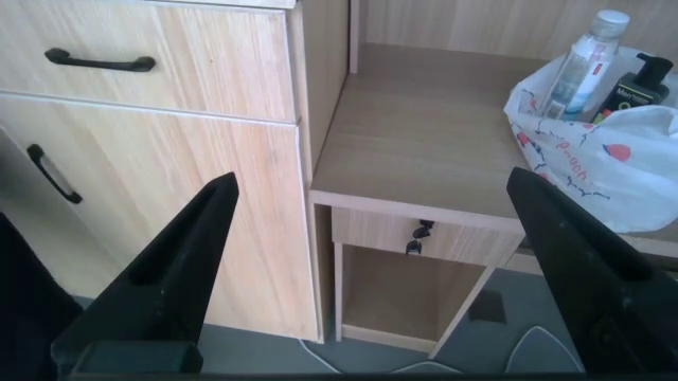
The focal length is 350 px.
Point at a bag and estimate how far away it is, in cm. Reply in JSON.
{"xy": [608, 162], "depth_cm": 40.6}
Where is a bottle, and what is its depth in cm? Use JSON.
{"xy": [591, 54], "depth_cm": 44.9}
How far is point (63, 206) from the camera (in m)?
0.64
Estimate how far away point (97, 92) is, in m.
0.42
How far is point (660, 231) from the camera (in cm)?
44.5
